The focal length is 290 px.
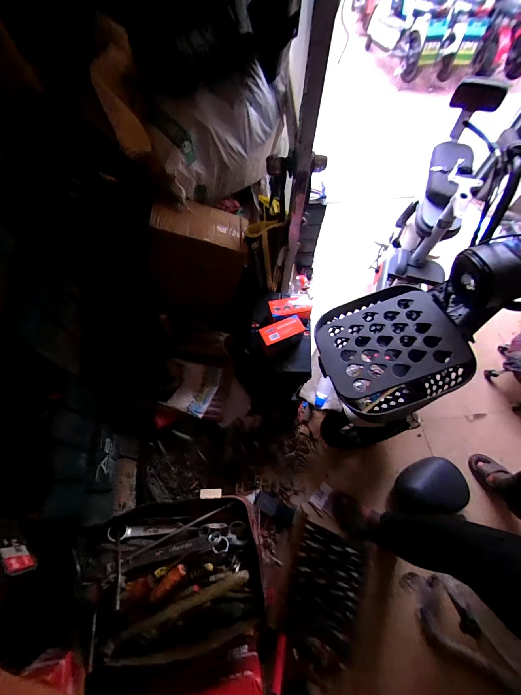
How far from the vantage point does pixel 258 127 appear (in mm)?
887

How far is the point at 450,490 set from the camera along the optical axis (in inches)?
43.67

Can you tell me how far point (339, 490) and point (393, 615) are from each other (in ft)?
1.39

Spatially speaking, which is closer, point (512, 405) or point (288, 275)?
point (288, 275)

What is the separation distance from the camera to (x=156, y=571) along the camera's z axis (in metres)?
0.59

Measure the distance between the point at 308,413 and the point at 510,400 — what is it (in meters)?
1.01

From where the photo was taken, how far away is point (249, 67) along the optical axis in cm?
84.1

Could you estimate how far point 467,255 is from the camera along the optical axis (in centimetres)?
58.2

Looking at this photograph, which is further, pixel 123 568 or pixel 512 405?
pixel 512 405

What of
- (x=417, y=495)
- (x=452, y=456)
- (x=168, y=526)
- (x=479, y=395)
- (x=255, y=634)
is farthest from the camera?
(x=479, y=395)

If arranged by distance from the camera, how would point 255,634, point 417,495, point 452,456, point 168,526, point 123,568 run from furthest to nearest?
point 452,456
point 417,495
point 255,634
point 168,526
point 123,568

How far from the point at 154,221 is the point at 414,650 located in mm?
1621

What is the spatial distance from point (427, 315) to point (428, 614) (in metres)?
1.08

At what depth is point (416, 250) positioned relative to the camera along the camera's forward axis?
1.22m

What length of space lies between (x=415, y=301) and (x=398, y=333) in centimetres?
11.1

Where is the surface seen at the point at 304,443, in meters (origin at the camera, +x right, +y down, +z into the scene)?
(0.194, 0.426, 1.271)

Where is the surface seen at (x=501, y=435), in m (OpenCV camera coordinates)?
(1.092, 0.401, 1.298)

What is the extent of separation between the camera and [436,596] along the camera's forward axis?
1002 millimetres

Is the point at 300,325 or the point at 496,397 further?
the point at 496,397

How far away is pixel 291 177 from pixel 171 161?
33.5 cm

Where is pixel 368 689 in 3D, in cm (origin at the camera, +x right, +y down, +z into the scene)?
(36.1, 114.5, 95.8)

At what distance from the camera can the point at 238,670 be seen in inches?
25.18

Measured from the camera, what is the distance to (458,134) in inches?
48.21
